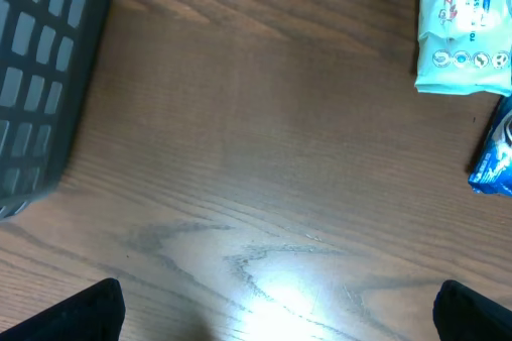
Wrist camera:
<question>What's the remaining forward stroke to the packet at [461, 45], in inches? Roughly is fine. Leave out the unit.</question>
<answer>8</answer>
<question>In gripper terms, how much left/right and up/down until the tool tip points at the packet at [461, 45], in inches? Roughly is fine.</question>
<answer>right: 6, up: 2</answer>
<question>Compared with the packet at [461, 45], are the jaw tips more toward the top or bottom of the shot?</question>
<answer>bottom</answer>
